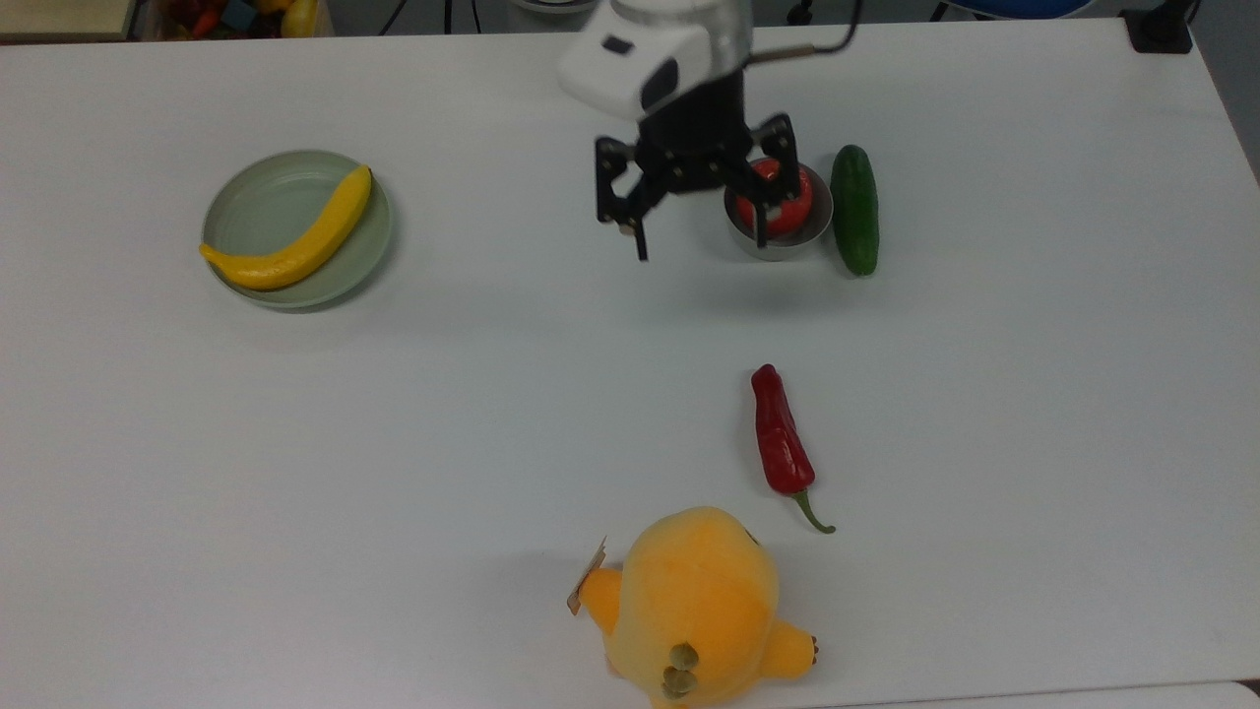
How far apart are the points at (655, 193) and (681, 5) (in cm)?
15.5
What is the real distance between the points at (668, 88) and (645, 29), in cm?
3.6
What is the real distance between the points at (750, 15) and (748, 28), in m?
0.007
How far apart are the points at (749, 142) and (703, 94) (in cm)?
7.3
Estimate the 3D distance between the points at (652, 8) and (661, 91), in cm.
4.7
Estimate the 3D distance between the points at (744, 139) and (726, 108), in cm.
4.5
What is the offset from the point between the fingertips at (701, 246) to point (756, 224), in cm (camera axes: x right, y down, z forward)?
4.1, -1.5, -1.9
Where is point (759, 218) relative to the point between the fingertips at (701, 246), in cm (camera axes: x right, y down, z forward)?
4.1, -1.7, -3.3
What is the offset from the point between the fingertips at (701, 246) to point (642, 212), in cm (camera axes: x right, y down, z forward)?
-4.7, -2.0, -4.2
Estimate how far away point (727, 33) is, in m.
0.527
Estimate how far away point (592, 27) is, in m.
0.536
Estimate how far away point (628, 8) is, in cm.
51.9
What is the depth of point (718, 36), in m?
0.523
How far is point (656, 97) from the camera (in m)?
0.521
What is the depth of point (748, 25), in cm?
54.0
